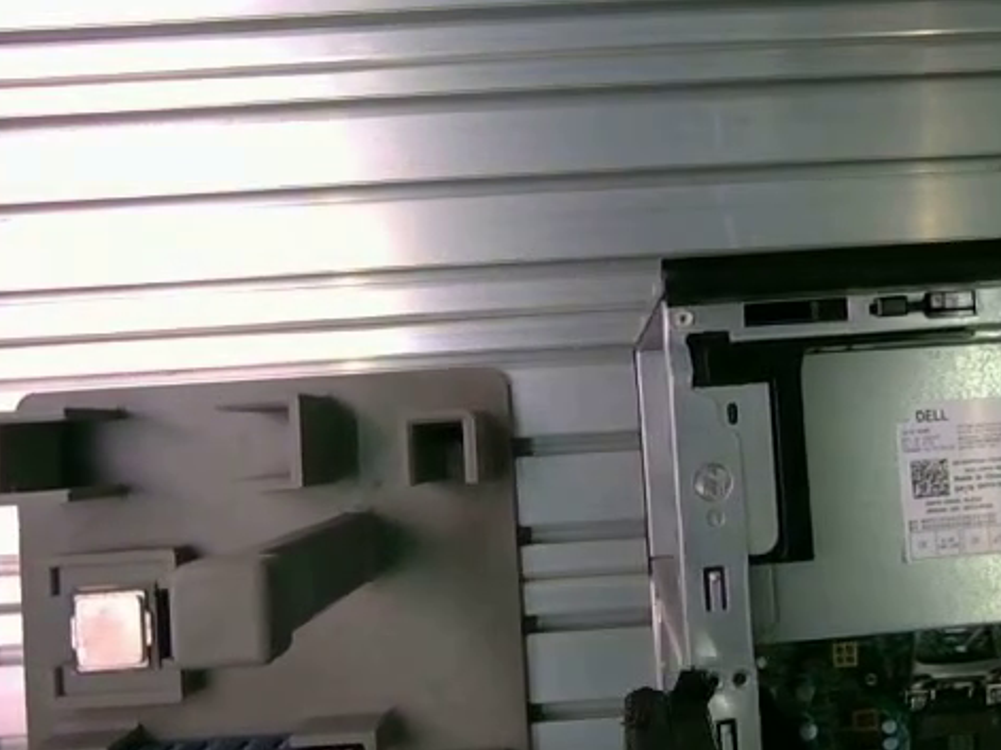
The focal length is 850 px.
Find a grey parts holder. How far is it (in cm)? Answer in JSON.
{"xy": [270, 566], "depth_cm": 24.0}
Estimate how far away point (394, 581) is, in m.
0.37
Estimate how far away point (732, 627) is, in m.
0.21
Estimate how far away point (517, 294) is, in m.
0.39
